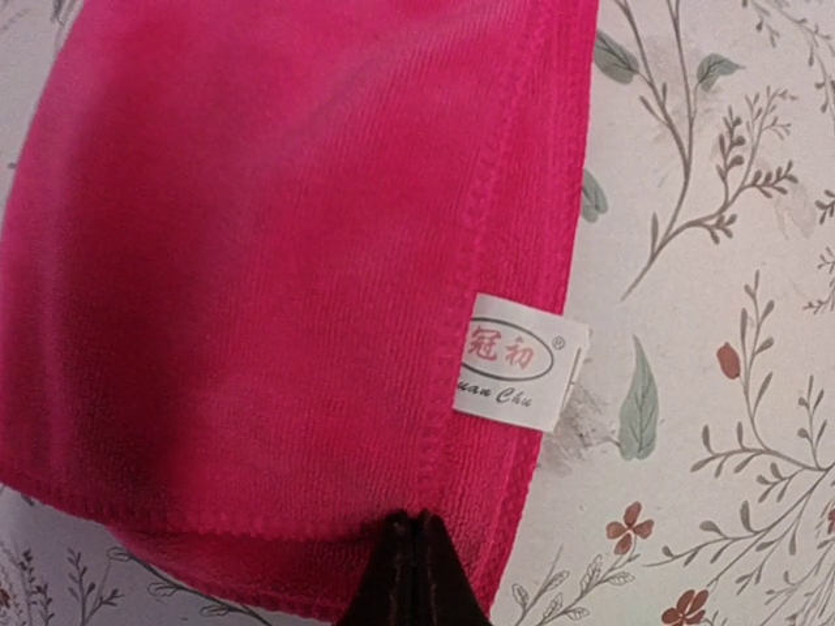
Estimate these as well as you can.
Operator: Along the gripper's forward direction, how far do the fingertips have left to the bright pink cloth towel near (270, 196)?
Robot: Approximately 0.028 m.
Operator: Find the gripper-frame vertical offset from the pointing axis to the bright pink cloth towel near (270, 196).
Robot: Up by 0.070 m.
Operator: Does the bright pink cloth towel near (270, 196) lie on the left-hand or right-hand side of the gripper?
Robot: Left.
